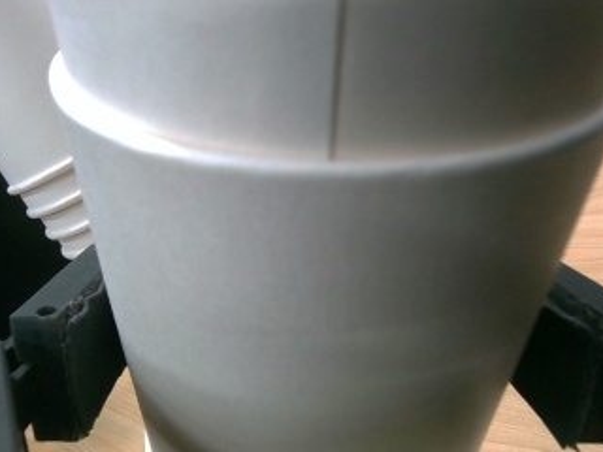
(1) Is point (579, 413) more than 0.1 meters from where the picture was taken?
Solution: no
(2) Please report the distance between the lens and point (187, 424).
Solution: Approximately 0.064 meters.
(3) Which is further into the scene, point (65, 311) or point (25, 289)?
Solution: Point (25, 289) is further away.
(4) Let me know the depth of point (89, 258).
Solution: 0.079 meters or so.
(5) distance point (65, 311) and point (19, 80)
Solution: I get 0.162 meters.
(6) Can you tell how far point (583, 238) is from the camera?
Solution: 0.331 meters or so.
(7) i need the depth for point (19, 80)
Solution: Roughly 0.173 meters from the viewpoint.
